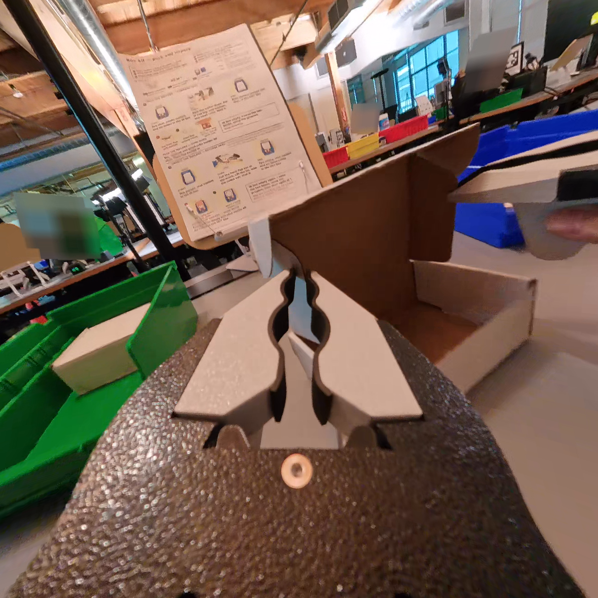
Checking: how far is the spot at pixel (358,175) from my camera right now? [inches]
Looks like 6.4 in.
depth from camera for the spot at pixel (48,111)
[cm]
496.2 cm or so.
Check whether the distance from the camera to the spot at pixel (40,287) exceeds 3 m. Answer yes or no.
No.
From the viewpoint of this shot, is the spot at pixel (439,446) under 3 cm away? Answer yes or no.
No.
